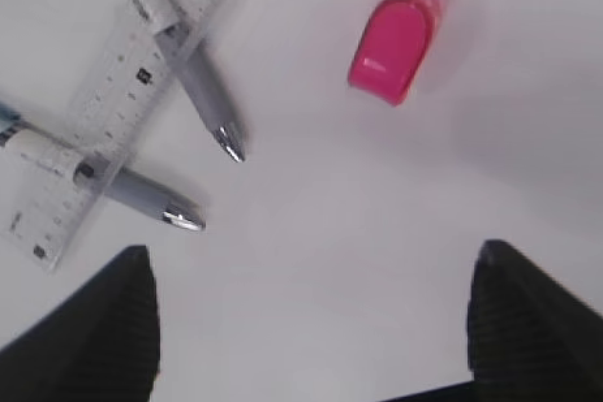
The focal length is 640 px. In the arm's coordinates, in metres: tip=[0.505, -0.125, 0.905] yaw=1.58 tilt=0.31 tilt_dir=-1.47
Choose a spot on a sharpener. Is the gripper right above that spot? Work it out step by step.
Sharpener: at (393, 52)
Spot straight below the gripper: (387, 98)
Gap right in the picture ≈ 0.001 m
Gap up in the picture ≈ 0.016 m
Picture right, in the arm's axes = (cos(yaw), sin(yaw)) = (cos(1.58), sin(1.58)) = (-0.009, 1.000)
Picture up, in the arm's axes = (-sin(yaw), cos(yaw)) = (-1.000, -0.009)
Move = gap right × picture right + gap up × picture up = 0.001 × (-0.009, 1.000) + 0.016 × (-1.000, -0.009) = (-0.016, 0.001) m
Goal = tip + move = (0.505, -0.125) + (-0.016, 0.001) = (0.489, -0.124) m
Length of the move = √((-0.016)² + 0.001²) = 0.016 m
Lined up (within 0.02 m)? 0.016 < 0.02, so yes
